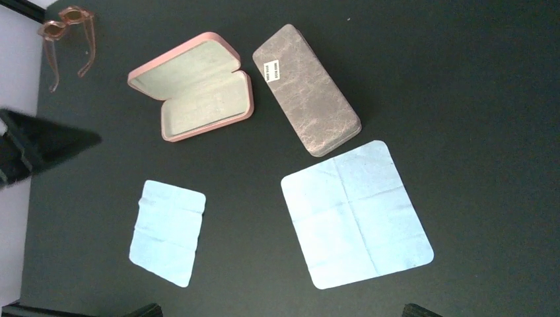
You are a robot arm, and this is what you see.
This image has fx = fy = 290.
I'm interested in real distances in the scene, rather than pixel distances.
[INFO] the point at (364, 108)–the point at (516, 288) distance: 0.223 m
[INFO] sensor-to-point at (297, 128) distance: 0.328 m
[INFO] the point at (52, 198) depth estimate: 0.594 m
